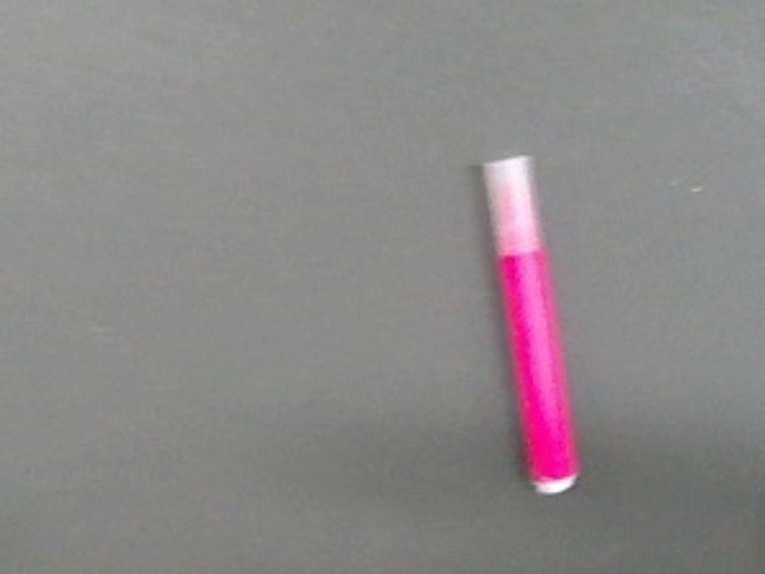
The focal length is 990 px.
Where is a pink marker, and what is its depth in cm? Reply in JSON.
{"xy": [526, 279], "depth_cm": 37.9}
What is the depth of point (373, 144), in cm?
37.3
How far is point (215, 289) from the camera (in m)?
0.386
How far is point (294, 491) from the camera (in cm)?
40.7
